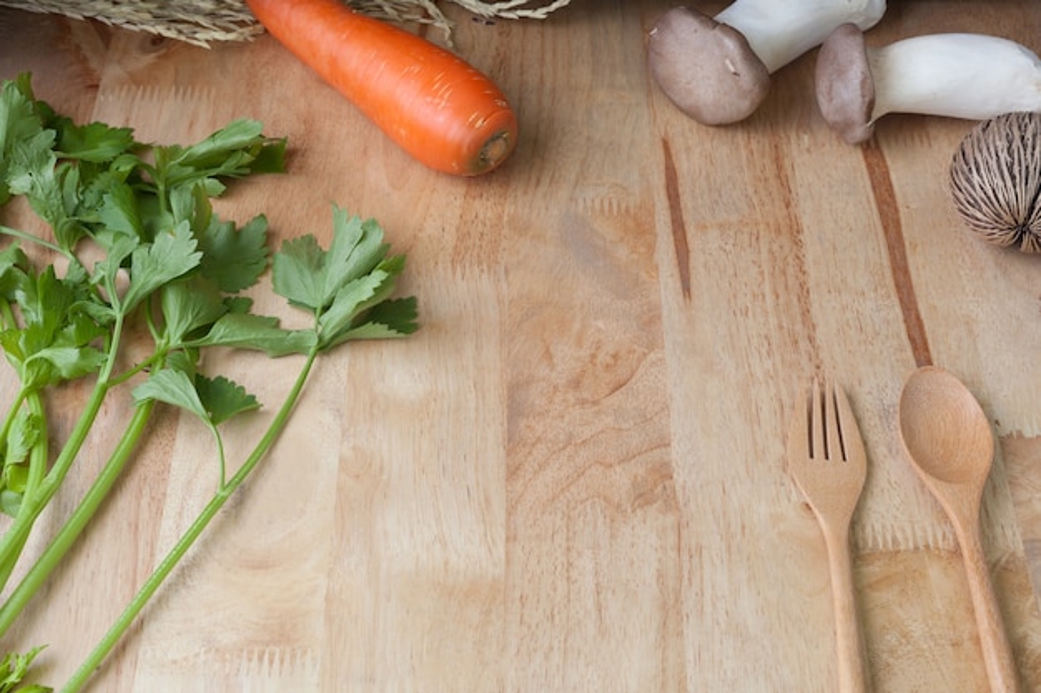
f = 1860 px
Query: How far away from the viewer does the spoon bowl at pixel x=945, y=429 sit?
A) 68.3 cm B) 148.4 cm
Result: A)
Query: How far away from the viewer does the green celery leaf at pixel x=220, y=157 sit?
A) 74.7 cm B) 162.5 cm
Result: A)
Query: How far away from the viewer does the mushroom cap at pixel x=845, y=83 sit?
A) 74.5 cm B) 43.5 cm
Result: A)
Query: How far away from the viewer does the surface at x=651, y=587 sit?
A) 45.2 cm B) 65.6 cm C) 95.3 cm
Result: B)
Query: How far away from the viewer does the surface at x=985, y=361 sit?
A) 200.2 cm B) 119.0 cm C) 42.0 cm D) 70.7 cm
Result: D)
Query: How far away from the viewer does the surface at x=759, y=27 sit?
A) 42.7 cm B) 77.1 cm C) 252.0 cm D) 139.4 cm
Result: B)
